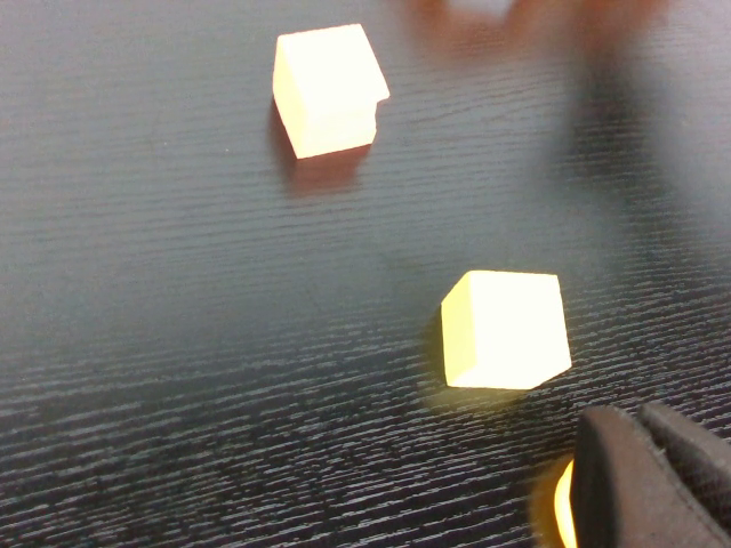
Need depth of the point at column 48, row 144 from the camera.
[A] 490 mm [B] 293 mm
[B] 293 mm
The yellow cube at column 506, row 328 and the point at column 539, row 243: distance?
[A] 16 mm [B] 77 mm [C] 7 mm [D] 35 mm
[B] 77 mm
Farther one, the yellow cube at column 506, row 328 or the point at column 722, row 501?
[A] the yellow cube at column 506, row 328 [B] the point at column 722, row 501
[A] the yellow cube at column 506, row 328
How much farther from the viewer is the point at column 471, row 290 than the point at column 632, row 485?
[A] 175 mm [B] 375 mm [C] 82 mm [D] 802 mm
[A] 175 mm
